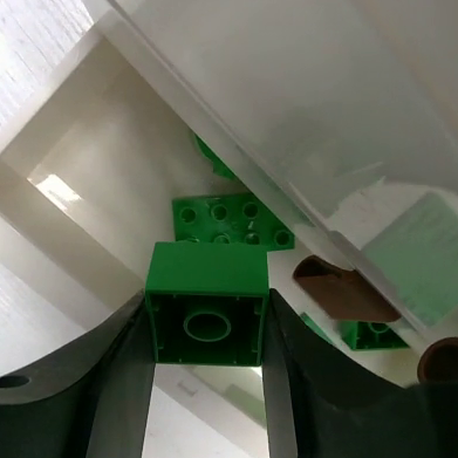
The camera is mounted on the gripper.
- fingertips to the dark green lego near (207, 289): 22 millimeters
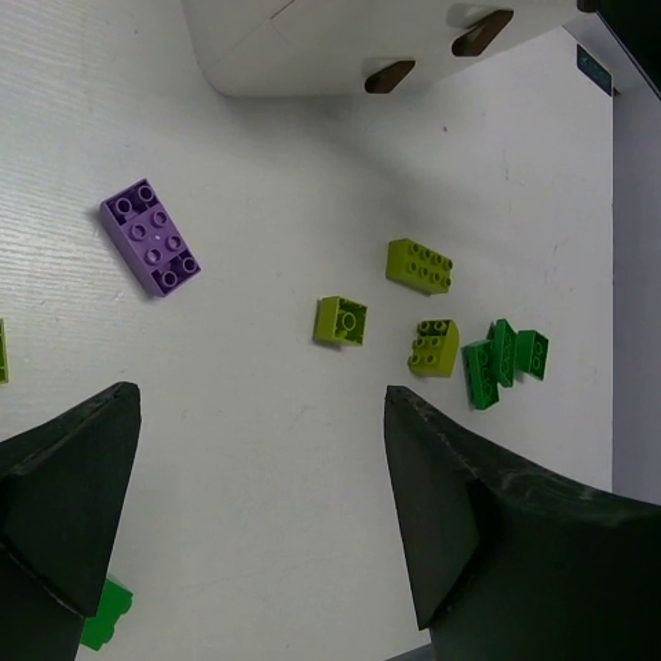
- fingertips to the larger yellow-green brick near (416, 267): 335 millimeters
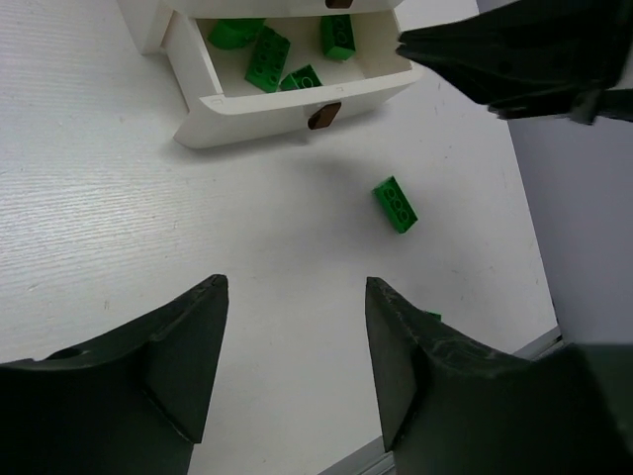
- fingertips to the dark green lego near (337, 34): 369 millimeters
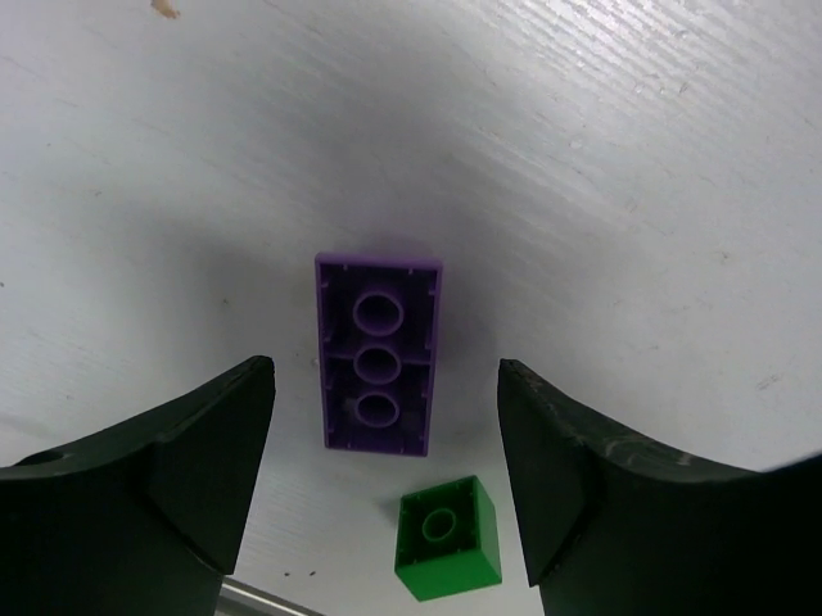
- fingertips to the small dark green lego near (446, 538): 65 millimeters
